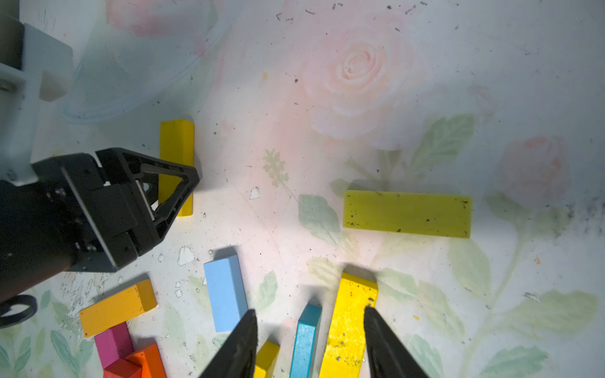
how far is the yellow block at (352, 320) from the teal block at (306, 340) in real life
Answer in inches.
Looks like 1.5 in.
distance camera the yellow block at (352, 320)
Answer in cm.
Approximately 16.9 cm.
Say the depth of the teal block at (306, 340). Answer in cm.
16.5 cm, roughly.
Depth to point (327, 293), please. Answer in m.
It's roughly 0.188 m from the lens.
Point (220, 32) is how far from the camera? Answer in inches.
About 8.7 in from the camera.
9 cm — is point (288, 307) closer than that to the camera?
Nope
